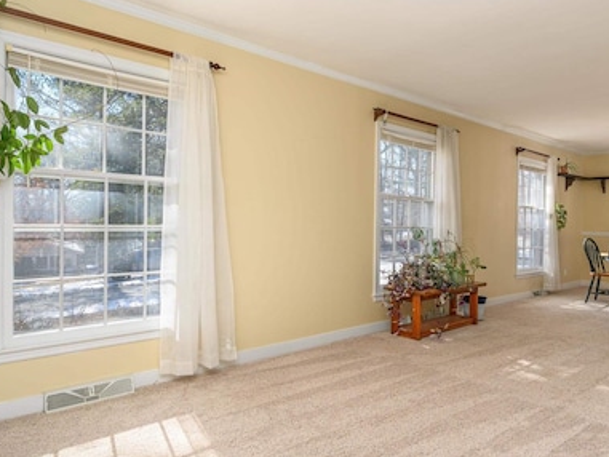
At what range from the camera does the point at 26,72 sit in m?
3.18

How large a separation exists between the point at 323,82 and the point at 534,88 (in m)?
2.21

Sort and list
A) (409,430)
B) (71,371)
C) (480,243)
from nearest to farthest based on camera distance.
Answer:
1. (409,430)
2. (71,371)
3. (480,243)

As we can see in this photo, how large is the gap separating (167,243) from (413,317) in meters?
2.43

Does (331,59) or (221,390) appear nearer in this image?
(221,390)

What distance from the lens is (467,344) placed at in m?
4.33

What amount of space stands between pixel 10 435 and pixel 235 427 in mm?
1167

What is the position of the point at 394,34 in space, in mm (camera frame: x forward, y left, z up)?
(3622, -698, 1483)

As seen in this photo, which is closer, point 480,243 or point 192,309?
point 192,309

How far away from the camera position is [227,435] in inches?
105

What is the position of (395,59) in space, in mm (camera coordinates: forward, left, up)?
(4178, -820, 1488)

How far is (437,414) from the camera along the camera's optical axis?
2753 mm

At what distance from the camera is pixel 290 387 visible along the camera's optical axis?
3.36 meters

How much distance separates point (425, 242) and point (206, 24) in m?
3.17

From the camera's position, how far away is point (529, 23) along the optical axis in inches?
126

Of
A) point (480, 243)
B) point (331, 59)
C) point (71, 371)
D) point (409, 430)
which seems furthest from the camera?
point (480, 243)

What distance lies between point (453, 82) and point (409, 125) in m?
0.71

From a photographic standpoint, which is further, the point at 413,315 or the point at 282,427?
the point at 413,315

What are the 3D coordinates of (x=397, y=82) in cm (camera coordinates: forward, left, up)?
(483, -97, 150)

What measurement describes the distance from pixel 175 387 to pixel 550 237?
20.3ft

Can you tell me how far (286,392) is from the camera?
3270 mm

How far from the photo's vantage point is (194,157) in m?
3.60

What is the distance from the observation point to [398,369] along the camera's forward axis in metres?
3.65
